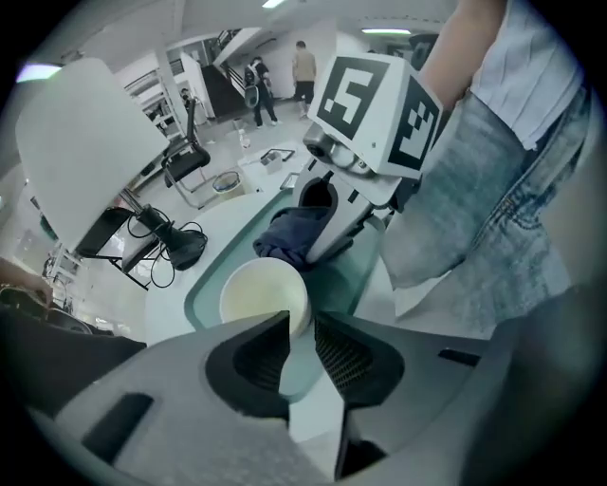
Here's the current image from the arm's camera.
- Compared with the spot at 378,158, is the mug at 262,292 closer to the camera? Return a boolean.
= false
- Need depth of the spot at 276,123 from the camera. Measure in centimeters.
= 280.6
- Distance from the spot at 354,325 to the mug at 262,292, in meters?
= 0.084
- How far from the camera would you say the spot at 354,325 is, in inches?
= 2.9
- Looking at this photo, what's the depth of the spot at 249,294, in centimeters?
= 12.3
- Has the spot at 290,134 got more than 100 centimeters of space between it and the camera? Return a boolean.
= true
